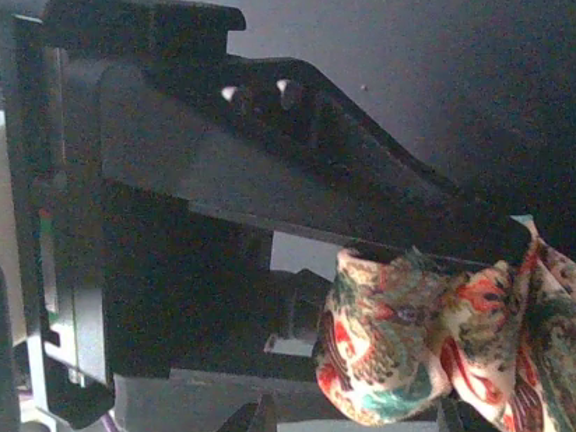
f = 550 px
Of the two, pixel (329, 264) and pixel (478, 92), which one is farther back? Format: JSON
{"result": "pixel (329, 264)"}

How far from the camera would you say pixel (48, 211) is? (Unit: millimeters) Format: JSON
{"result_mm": 116}

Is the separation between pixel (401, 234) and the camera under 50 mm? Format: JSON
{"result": false}

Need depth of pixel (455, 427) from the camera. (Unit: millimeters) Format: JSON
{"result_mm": 79}

